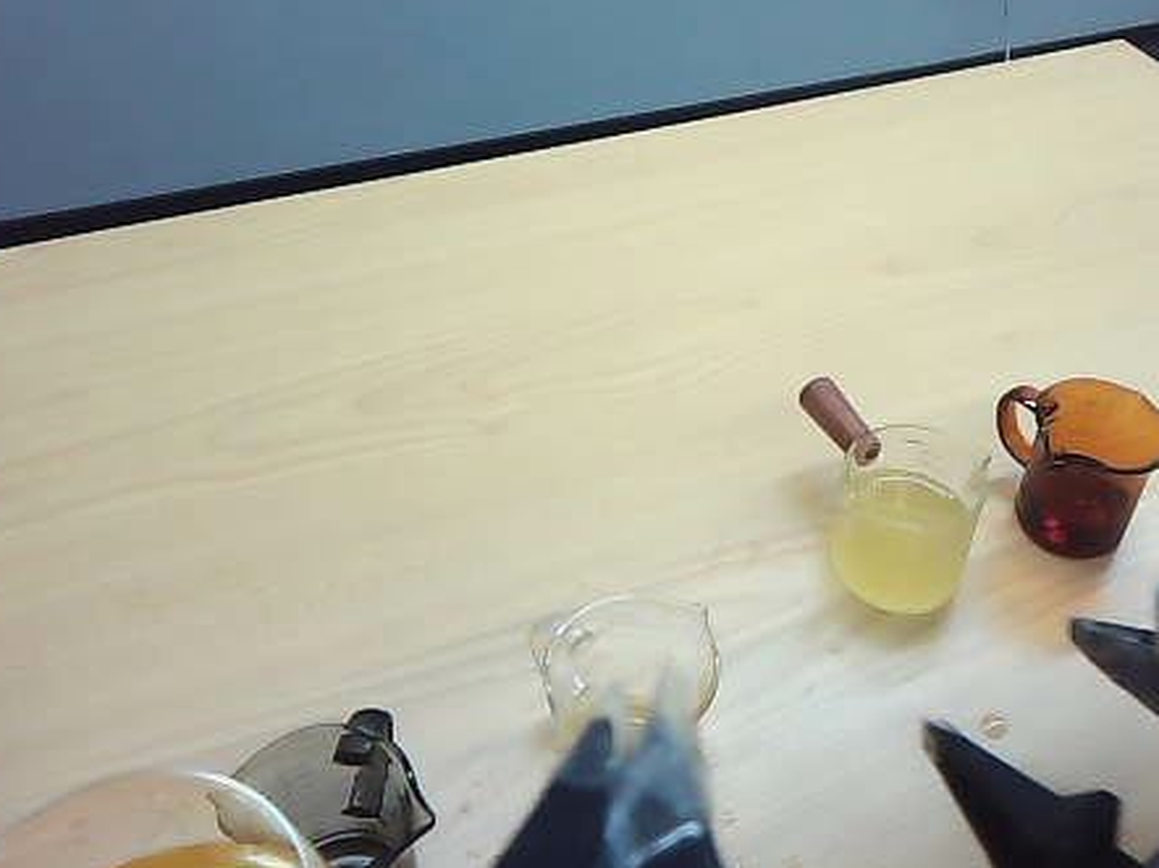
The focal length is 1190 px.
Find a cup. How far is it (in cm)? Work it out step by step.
Position in the image: (1100, 439)
Edge pixels: (1077, 378), (1102, 554)
Size in pixels = √((1102 - 1077)² + (554 - 378)²) = 178 px
Actual size ≈ 7.9 cm
Depth = focal length × actual size / size in pixels = 1190 × 7.9 / 178 = 52.8 cm
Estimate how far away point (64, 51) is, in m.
1.700
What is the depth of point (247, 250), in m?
0.668
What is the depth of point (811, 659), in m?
0.485
